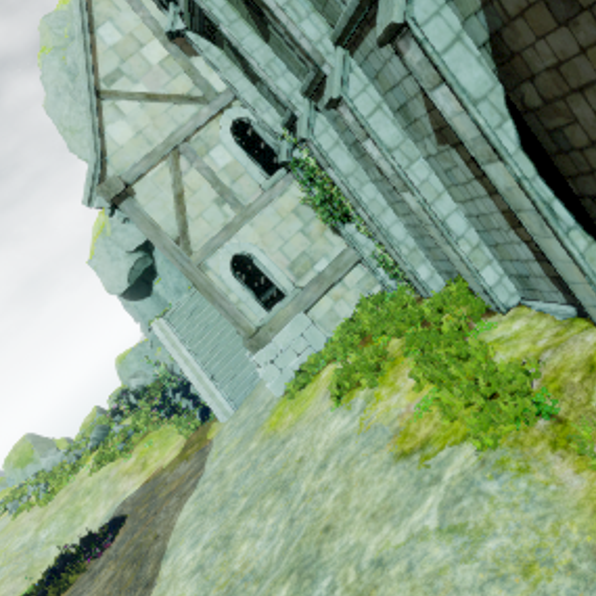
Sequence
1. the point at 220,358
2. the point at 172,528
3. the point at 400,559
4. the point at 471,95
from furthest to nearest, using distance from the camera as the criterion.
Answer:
1. the point at 220,358
2. the point at 172,528
3. the point at 400,559
4. the point at 471,95

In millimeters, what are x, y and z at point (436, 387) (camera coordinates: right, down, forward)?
(2268, 1420, 10778)

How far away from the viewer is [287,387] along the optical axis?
61.1 ft

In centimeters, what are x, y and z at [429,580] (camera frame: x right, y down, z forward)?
(144, 298, 731)

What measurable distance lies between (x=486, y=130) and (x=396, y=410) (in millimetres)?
5593

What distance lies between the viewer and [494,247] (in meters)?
11.2

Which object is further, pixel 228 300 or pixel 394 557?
pixel 228 300

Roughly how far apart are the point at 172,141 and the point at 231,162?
5.41 feet

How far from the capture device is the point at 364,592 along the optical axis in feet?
26.4

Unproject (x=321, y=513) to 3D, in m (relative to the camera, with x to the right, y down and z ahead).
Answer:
(0.42, 3.30, 10.79)

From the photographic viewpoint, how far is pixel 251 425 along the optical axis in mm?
19941

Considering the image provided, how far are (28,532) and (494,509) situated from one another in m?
26.5

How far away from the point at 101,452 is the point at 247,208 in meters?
16.3

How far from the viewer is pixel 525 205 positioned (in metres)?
7.95

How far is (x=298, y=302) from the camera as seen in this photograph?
19149mm

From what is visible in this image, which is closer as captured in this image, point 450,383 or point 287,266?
point 450,383

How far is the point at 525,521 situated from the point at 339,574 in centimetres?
274

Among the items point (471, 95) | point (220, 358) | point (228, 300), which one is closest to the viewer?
point (471, 95)

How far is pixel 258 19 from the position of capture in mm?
13635

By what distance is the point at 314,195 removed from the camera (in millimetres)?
18497

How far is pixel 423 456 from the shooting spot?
373 inches

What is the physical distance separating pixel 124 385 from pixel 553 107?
38.1 meters

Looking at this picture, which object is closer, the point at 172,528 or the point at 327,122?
the point at 327,122
